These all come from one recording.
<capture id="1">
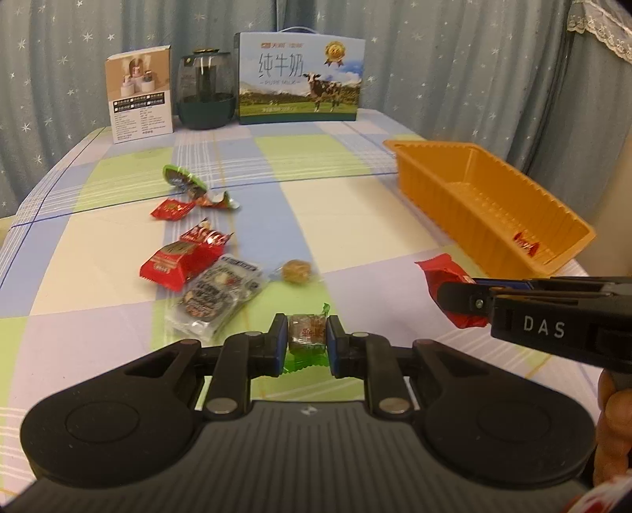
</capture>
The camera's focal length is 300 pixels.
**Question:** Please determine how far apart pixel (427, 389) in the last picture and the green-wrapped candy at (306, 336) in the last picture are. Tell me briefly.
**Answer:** My estimate is 7.4 cm.

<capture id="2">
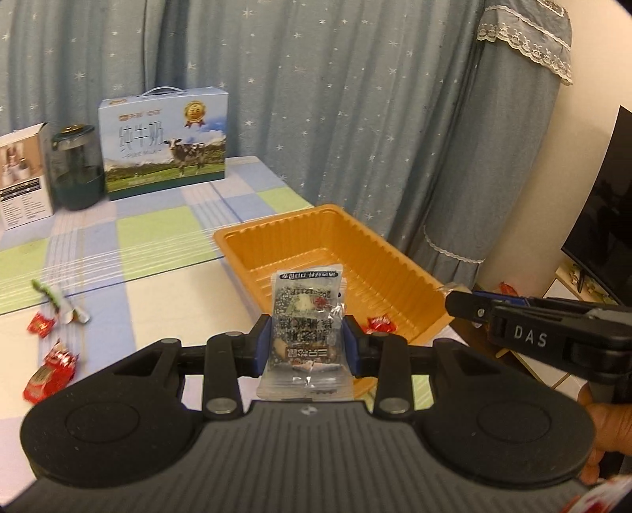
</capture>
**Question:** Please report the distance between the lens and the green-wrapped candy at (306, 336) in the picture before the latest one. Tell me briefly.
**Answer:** Maybe 13.7 cm.

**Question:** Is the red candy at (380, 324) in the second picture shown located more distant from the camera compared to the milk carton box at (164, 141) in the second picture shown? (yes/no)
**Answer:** No.

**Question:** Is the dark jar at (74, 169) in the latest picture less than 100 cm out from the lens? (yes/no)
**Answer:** Yes.

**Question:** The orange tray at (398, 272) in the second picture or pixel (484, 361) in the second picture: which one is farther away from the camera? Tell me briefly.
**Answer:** The orange tray at (398, 272) in the second picture, I'd say.

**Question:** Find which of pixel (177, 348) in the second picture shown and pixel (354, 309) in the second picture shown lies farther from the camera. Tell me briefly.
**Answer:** Farther: pixel (354, 309) in the second picture shown

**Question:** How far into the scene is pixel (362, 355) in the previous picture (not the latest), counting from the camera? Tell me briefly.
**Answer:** About 9.5 cm.

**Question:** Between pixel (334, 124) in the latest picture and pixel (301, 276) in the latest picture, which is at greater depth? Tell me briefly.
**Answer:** Pixel (334, 124) in the latest picture is more distant.

